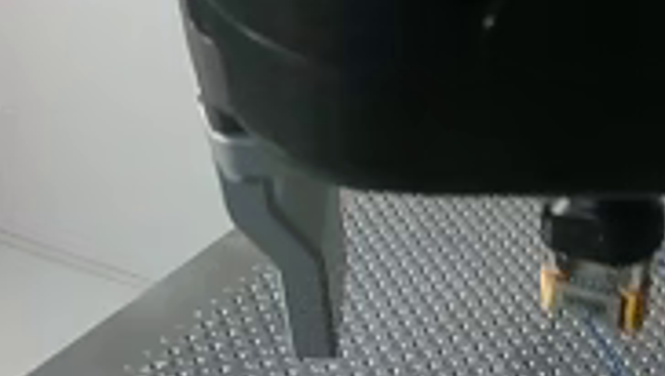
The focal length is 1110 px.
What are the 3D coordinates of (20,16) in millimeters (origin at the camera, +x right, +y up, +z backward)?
(-521, 285, -1975)

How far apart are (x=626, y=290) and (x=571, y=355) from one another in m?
0.158

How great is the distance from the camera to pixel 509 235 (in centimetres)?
95.7

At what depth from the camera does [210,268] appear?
0.876 m

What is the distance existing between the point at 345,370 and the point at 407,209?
0.256 metres

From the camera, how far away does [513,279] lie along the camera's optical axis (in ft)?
2.915

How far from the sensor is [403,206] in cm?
99.3

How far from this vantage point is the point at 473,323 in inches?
32.47

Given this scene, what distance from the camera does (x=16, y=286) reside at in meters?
2.088

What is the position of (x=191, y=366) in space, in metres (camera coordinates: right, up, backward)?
(-0.095, -0.121, -0.756)

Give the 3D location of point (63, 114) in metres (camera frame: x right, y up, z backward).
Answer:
(-0.463, 0.124, -2.015)

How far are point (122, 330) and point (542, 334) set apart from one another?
11.98 inches

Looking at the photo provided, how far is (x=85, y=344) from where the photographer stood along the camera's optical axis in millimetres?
771

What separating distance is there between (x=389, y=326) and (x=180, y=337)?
150 millimetres

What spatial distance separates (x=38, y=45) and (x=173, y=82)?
0.272 m

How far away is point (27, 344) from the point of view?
1926 mm

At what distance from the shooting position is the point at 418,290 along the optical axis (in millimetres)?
864
